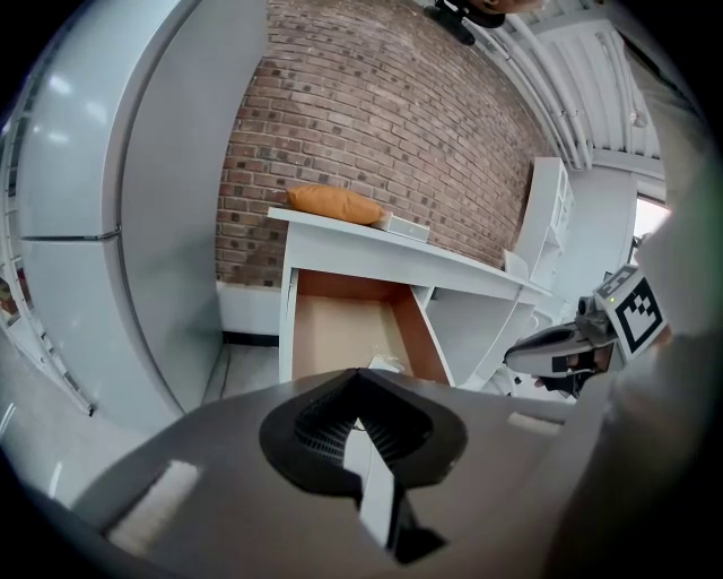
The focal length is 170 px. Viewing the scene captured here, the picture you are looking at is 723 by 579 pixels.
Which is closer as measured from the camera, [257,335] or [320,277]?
[320,277]

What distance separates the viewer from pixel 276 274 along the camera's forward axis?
2.625ft

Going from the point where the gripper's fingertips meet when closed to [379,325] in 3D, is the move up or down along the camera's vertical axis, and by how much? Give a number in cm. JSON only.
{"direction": "down", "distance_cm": 4.3}

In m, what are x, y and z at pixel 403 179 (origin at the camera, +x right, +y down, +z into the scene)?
(0.234, -0.577, 0.794)

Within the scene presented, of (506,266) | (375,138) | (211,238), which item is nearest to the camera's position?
(211,238)

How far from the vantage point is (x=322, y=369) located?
317mm

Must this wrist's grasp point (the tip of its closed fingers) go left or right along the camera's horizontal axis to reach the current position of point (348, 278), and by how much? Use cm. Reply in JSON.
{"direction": "left", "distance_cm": 3.5}

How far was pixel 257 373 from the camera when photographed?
2.353 feet

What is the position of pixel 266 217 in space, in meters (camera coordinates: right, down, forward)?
(-0.418, -0.319, 0.679)

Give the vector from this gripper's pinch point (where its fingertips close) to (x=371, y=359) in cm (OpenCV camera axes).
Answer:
(1.9, 10.6, 26.0)

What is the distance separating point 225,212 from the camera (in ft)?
1.981

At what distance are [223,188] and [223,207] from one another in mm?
85

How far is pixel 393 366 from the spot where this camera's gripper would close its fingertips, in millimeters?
298

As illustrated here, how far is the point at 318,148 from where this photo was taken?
61.9 cm

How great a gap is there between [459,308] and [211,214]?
1.247m

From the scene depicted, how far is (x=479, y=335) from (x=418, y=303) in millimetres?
599

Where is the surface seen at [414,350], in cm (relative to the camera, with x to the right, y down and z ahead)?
(13.2, 14.9, 38.9)

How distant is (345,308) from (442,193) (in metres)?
0.938

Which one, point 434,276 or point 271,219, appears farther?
point 271,219

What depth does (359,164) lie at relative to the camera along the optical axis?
70.2 centimetres

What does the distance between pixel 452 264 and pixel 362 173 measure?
643 mm

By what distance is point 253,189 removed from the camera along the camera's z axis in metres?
0.609

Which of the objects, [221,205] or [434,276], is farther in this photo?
[221,205]

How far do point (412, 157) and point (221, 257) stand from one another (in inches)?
42.76

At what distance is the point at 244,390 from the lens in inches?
24.35

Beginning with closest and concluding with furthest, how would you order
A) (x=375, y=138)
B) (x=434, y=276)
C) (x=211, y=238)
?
(x=434, y=276), (x=211, y=238), (x=375, y=138)

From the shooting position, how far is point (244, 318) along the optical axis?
31.49 inches
